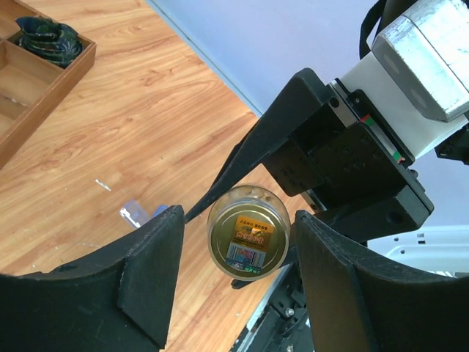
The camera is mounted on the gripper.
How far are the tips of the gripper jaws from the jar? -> ~1.3 cm
